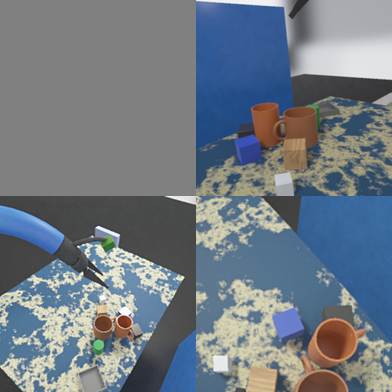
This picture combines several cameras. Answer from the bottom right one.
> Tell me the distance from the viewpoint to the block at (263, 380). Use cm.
38.1
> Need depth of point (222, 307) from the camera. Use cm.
49.0
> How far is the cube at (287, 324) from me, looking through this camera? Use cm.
43.0
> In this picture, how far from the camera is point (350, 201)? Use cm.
75.5
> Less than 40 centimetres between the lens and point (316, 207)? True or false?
false
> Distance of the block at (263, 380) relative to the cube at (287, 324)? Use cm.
11.9
